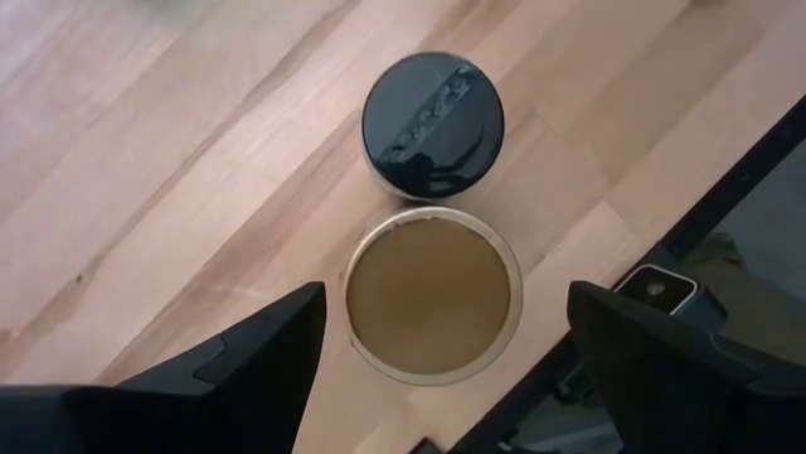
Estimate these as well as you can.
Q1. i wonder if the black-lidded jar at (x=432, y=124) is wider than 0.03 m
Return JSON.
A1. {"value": true}

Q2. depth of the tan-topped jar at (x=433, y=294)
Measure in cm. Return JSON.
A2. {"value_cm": 13.4}

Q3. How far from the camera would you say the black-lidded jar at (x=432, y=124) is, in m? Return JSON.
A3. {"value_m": 0.125}

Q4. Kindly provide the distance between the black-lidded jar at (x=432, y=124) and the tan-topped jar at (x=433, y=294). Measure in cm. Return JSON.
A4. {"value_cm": 5.4}

